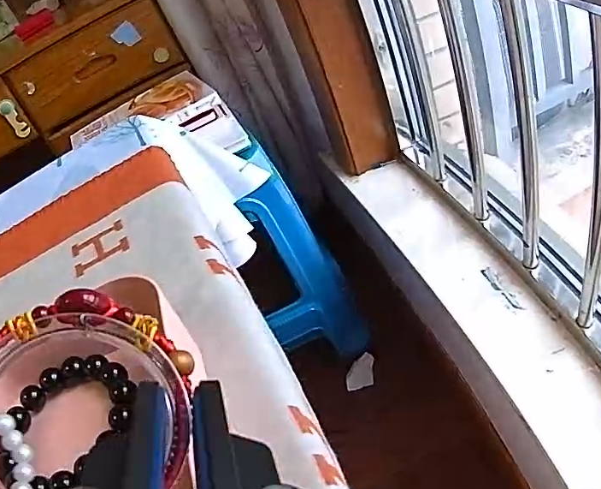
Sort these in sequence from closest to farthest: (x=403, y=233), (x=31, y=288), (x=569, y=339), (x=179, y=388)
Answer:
(x=179, y=388), (x=31, y=288), (x=569, y=339), (x=403, y=233)

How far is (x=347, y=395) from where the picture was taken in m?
0.928

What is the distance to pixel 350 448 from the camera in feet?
2.777

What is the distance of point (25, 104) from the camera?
0.917 meters

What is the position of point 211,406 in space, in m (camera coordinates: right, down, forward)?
(-0.018, 0.034, 0.106)

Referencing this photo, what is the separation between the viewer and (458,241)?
758 mm

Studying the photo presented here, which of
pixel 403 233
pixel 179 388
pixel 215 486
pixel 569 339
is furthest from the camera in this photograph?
pixel 403 233

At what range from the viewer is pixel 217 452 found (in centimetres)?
9.0

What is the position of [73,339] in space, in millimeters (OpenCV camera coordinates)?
(-61, 26, 132)

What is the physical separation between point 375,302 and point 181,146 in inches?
24.58

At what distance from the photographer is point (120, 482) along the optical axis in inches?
3.08

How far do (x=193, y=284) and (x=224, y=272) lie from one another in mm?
20

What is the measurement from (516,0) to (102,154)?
0.439 meters

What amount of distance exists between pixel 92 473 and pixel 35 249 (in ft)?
1.211

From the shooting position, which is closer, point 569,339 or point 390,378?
point 569,339

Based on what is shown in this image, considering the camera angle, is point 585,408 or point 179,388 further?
point 585,408

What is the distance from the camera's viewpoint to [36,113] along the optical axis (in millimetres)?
933

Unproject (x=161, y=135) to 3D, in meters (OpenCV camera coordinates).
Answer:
(-0.141, -0.113, 0.520)

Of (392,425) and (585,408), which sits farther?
(392,425)

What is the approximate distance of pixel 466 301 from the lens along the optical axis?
0.679 m

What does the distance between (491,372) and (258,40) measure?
736mm

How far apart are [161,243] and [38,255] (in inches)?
4.98

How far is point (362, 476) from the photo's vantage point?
0.802 metres
